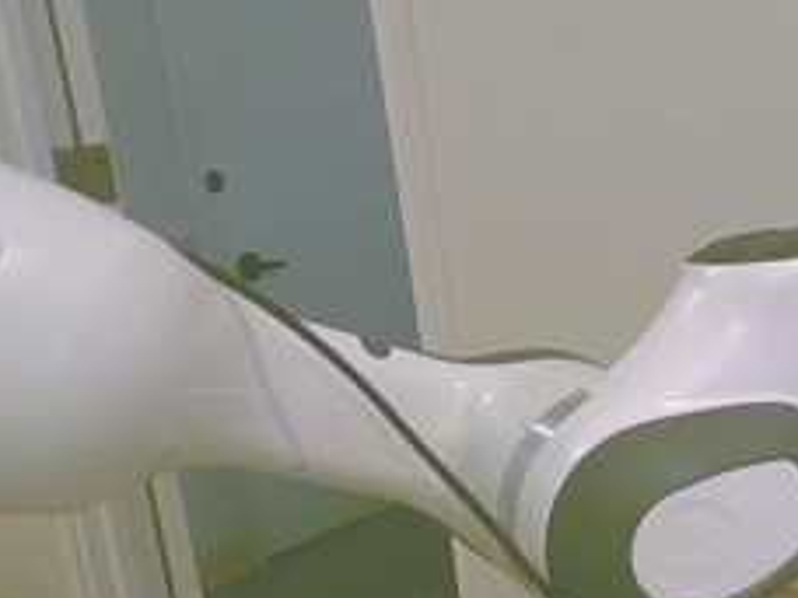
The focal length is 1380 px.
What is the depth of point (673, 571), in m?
0.469
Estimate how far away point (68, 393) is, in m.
0.393
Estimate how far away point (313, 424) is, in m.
0.538
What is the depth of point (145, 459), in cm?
44.1
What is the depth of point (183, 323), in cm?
43.5
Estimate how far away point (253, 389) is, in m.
0.518
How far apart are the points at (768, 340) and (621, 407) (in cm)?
5.7
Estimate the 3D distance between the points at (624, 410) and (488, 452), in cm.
7.6
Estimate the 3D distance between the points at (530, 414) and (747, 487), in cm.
9.4
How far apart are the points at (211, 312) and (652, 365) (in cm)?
15.4
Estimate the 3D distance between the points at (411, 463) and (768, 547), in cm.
16.0
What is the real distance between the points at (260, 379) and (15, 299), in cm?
14.4
